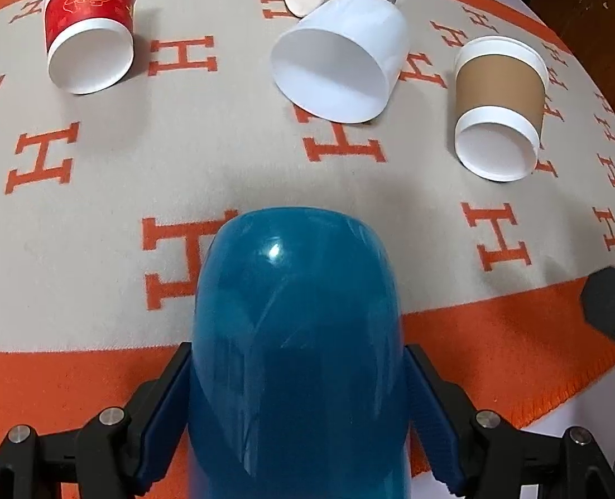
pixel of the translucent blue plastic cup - x=297, y=375
